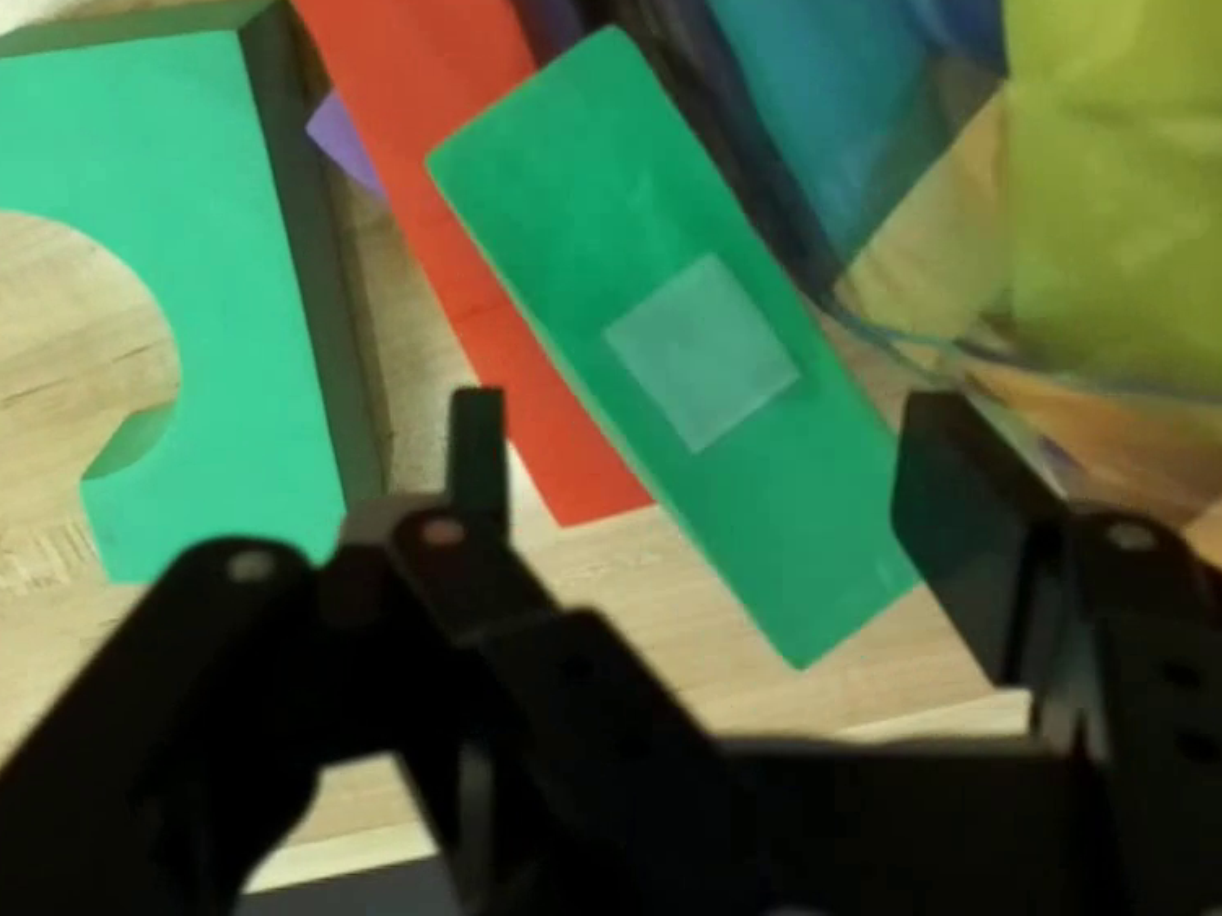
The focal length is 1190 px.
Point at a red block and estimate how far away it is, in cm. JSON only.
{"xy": [417, 52], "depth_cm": 21.9}
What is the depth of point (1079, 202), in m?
0.133
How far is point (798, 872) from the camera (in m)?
0.072
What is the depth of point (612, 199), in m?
0.177
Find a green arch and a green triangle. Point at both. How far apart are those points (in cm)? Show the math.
Green arch: pixel (205, 280), depth ≈ 29.4 cm
Green triangle: pixel (596, 184), depth ≈ 17.7 cm
Offset in the image plane ≈ 8.7 cm
Depth offset = 29.4 - 17.7 = 11.7 cm
Distance = √(offset in the image plane² + depth offset²) = √(8.7² + 11.7²) = 14.6 cm
